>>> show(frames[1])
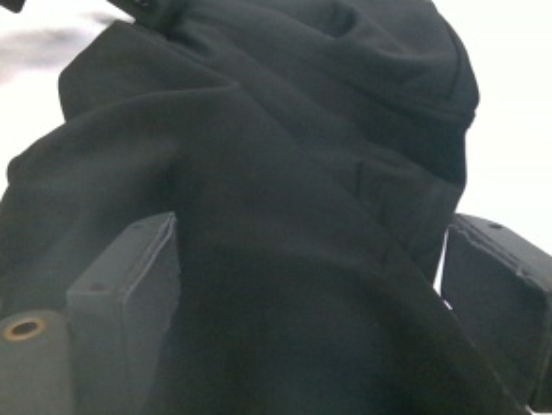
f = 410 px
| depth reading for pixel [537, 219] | 6.6 inches |
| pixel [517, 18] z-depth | 9.8 inches |
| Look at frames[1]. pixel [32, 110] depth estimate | 7.9 inches |
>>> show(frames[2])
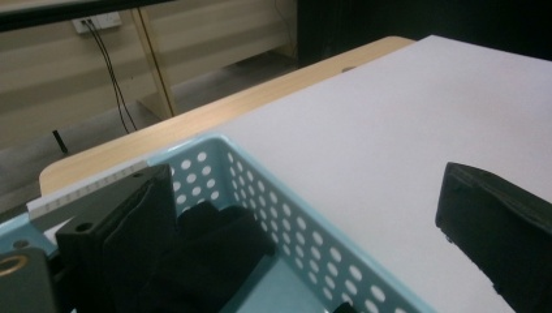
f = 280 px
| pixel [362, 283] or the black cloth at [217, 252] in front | Pixel [362, 283] |
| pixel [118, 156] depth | 15.3 inches |
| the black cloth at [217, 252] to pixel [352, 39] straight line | 57.4 inches |
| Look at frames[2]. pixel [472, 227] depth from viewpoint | 3.0 inches |
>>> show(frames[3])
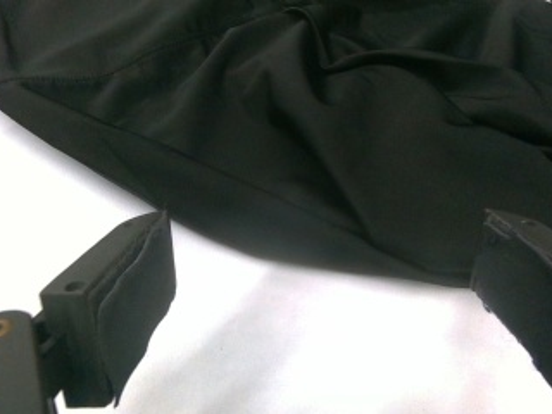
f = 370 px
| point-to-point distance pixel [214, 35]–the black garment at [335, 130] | 3.8 inches |
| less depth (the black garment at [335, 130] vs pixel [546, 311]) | Pixel [546, 311] |
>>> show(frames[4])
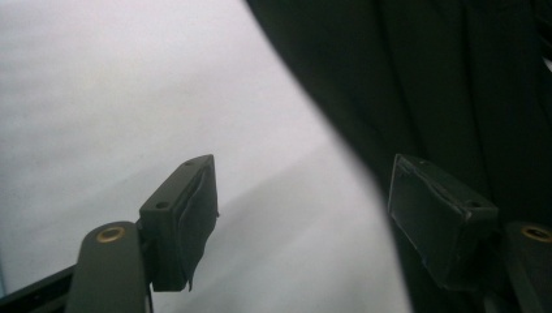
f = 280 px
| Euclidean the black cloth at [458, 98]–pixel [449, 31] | 2.5 inches |
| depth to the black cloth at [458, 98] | 7.1 inches |
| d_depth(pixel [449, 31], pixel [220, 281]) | 3.8 inches |
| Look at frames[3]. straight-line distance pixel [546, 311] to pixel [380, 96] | 5.9 inches |
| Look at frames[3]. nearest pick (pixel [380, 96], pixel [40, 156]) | Pixel [40, 156] |
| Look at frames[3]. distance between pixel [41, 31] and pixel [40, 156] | 3.3 inches |
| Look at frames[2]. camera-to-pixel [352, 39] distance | 56.8 inches |
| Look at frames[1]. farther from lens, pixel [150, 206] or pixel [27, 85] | Pixel [27, 85] |
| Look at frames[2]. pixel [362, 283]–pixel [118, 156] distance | 14.2 inches |
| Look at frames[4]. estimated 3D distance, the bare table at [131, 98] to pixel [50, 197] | 2.3 inches |
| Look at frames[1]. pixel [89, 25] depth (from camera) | 9.4 inches |
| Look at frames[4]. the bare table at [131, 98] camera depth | 5.7 inches |
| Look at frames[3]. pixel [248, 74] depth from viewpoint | 7.7 inches |
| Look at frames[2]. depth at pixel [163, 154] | 8.9 inches |
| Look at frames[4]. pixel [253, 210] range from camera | 5.0 inches |
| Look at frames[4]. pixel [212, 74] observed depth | 6.2 inches |
